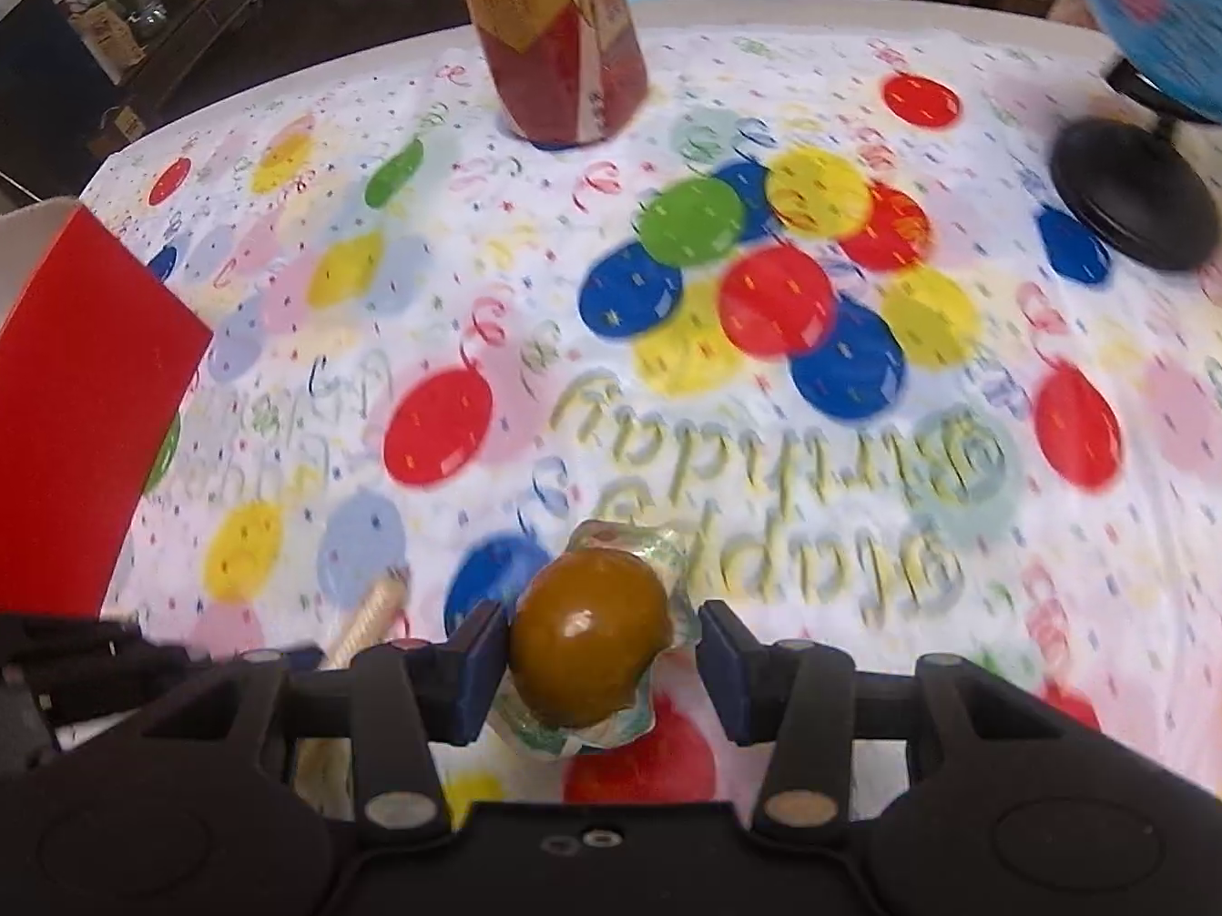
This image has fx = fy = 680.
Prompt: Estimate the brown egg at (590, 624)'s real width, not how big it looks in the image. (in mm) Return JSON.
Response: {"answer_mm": 30}

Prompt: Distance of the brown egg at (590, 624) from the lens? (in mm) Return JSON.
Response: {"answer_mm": 135}

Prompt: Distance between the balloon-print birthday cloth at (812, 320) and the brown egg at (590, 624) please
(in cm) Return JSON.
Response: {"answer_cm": 15.4}

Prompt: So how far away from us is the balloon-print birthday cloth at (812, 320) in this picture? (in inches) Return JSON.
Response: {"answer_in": 9.4}

